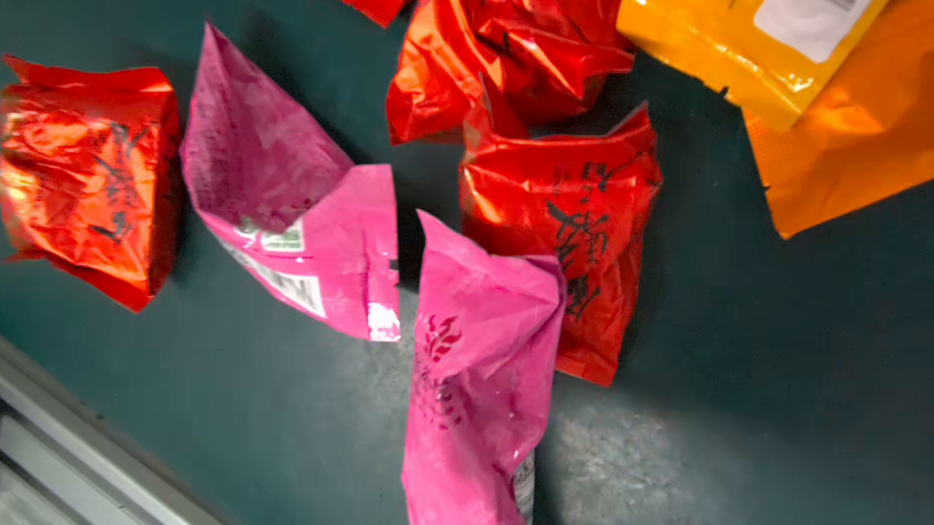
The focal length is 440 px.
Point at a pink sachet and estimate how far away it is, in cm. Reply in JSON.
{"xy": [280, 229], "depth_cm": 14.7}
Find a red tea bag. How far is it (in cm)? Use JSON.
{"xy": [90, 129], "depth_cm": 17.7}
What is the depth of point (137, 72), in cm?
17.9
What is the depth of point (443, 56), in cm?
12.9
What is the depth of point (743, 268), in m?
0.15
